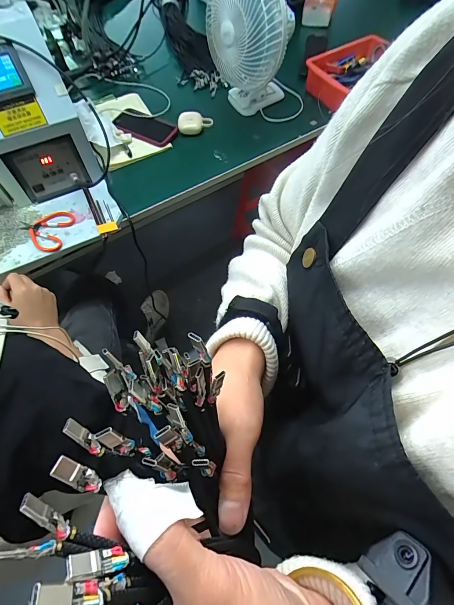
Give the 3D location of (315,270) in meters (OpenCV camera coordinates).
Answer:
(0.064, -0.023, 0.239)

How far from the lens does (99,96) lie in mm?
893

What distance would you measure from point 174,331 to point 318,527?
127.5 centimetres

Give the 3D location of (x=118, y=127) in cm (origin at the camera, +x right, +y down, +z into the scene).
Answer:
(-27.8, -44.7, 83.5)

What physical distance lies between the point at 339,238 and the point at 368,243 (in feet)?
0.095

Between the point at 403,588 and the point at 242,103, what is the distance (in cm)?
94.8

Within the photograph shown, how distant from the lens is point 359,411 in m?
0.173

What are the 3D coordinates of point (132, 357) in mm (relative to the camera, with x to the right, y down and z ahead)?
(-384, 223, 1332)

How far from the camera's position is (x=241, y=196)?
4.507 feet

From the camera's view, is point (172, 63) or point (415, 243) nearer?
point (415, 243)

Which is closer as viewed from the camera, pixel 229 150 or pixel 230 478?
pixel 230 478

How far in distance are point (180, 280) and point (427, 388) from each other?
141.4 cm

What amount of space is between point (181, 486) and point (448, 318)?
0.153 metres

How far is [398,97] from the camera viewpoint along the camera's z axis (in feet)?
0.621

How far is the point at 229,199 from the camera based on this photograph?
1.361 meters

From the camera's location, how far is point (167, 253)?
4.986 ft

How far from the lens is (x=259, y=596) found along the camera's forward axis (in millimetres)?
119

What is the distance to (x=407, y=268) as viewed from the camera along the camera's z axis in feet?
0.591

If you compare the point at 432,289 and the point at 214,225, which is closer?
the point at 432,289

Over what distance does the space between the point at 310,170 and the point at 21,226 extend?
2.144 ft

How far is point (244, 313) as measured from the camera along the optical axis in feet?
0.863

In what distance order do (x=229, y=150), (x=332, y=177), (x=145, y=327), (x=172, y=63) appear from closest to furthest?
(x=332, y=177), (x=229, y=150), (x=172, y=63), (x=145, y=327)

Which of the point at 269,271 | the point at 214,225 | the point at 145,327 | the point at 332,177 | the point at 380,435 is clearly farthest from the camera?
the point at 214,225
